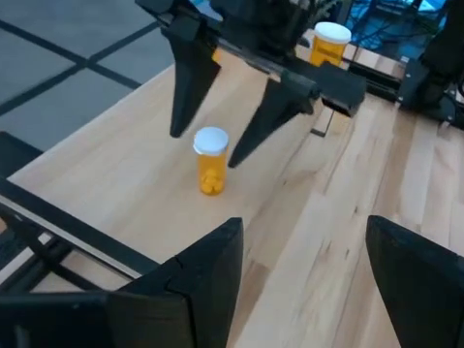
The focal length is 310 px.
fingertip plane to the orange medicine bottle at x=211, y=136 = 14.2 cm.
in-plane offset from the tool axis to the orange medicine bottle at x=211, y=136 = 6.1 cm left and 0.2 cm up.
